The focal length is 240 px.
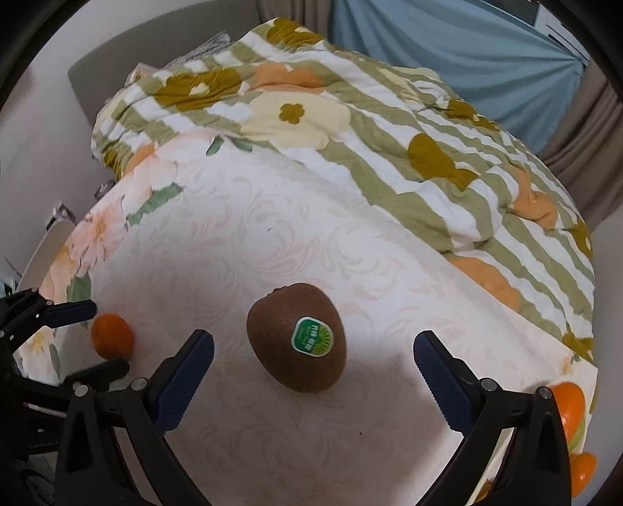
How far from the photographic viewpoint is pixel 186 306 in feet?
0.519

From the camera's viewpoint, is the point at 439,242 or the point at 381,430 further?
the point at 439,242

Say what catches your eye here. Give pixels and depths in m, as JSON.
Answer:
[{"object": "green sticker", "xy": [298, 337], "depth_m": 0.113}]

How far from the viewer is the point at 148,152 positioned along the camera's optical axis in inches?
20.20

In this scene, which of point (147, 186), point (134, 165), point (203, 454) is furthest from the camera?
point (134, 165)

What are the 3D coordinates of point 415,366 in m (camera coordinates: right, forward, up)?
(0.071, 0.143, -0.068)

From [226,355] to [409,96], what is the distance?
861 mm

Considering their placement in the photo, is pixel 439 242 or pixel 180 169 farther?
pixel 439 242

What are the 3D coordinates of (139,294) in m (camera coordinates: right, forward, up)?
(-0.142, 0.160, -0.023)

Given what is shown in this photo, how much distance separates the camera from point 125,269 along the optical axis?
0.553 ft

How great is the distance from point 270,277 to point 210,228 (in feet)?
0.227

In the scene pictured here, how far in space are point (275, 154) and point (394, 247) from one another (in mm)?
161

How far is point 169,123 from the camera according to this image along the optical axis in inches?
21.80

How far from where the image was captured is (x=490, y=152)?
508mm

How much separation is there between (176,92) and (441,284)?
934mm

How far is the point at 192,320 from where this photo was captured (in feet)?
0.505

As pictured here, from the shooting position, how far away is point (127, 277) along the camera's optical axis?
0.166 m

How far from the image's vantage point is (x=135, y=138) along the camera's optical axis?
21.52 inches
